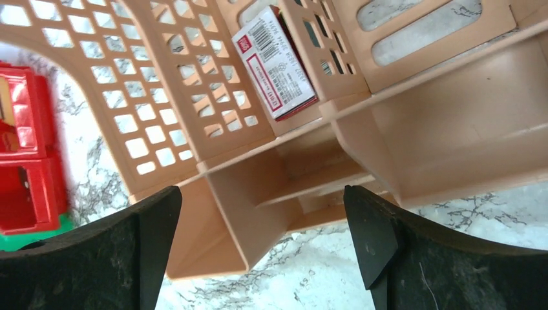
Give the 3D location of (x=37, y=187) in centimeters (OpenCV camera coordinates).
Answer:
(-35.1, 4.5, 40.7)

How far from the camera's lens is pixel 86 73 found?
0.665 feet

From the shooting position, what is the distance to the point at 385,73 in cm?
17.9

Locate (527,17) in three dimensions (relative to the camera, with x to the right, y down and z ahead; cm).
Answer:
(12.8, -7.1, 14.1)

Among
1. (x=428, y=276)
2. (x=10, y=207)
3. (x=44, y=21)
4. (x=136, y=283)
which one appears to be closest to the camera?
(x=428, y=276)

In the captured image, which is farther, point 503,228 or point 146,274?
point 503,228

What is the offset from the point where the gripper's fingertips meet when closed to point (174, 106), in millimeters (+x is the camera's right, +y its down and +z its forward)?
(-49, -46, 6)

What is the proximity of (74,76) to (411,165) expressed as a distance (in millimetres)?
241

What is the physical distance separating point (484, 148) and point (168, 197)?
0.582 ft

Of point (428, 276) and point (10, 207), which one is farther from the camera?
point (10, 207)

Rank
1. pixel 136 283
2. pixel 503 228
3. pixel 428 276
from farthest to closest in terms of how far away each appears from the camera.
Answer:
1. pixel 503 228
2. pixel 136 283
3. pixel 428 276

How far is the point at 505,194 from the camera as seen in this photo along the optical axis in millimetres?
164

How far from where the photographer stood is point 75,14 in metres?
0.203

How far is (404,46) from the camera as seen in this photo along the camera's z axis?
17.0 centimetres

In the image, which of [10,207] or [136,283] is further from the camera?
[10,207]

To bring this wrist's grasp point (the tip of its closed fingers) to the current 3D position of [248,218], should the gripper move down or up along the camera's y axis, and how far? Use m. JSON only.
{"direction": "down", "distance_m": 0.019}

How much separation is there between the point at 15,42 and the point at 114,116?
68 millimetres

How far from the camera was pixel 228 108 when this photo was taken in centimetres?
19.7

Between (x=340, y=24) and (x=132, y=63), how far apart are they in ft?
0.558

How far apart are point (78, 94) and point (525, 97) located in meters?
0.449

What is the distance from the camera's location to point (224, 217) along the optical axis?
158 mm

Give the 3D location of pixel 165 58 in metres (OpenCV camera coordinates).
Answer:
(-0.063, -0.056, 0.159)

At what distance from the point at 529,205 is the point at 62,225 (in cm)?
58.1

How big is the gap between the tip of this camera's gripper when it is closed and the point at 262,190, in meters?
0.043

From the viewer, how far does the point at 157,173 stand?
22.7 cm

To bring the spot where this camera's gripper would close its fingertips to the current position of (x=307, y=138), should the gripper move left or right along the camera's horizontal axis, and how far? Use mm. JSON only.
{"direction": "right", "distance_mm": 30}

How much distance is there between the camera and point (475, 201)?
0.565 feet
